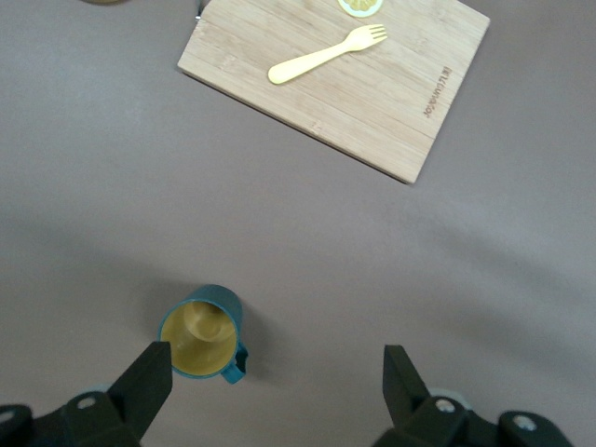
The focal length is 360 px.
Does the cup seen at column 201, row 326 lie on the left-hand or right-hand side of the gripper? To center on the cup seen at column 201, row 326, the arm must translate left.
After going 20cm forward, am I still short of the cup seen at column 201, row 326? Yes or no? Yes.
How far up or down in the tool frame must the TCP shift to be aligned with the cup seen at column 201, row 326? The TCP, moving up or down in the end effector's frame to center on the cup seen at column 201, row 326, needs to go 8.9cm down.
